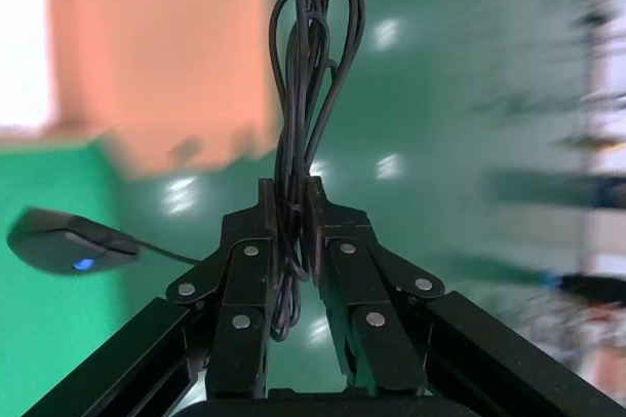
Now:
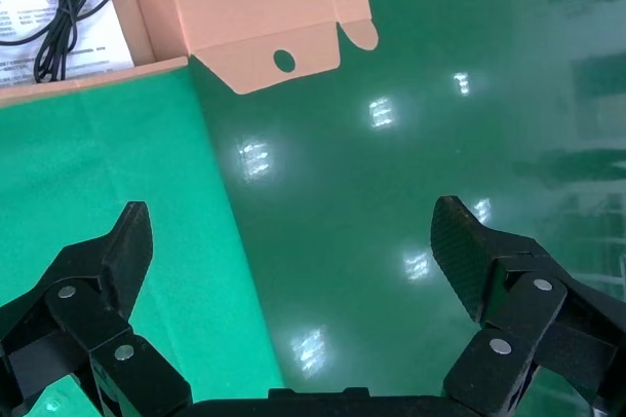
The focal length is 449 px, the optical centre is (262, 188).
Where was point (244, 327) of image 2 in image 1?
hidden
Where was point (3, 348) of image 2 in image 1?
on the gripper
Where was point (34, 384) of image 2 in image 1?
on the gripper
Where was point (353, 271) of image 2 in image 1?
hidden
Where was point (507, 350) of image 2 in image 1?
on the gripper
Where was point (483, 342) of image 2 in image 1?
on the gripper
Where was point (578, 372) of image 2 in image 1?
on the gripper
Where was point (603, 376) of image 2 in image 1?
on the gripper
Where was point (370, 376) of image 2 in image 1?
out of view
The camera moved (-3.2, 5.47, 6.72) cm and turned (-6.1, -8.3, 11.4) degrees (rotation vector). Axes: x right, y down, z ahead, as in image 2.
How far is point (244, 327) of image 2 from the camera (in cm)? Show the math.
Match in image 1: hidden, so can't triangulate
Depth: about 46.2 cm
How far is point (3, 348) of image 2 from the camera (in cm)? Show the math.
Match in image 1: it moves with the camera, so can't triangulate
Depth: about 8.8 cm
